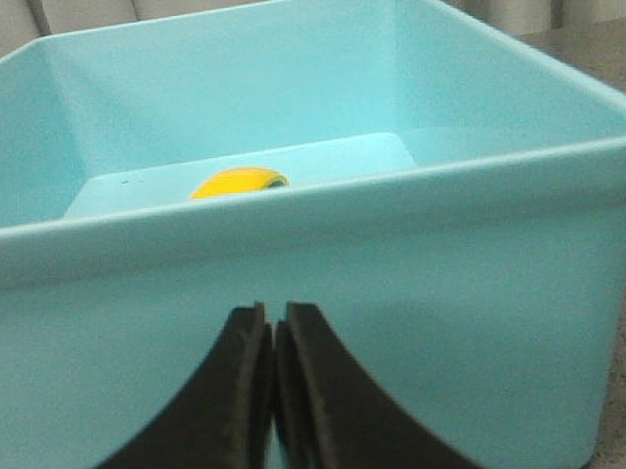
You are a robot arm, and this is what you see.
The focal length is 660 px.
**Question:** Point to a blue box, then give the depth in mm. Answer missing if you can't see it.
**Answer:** (x=406, y=292), 152 mm

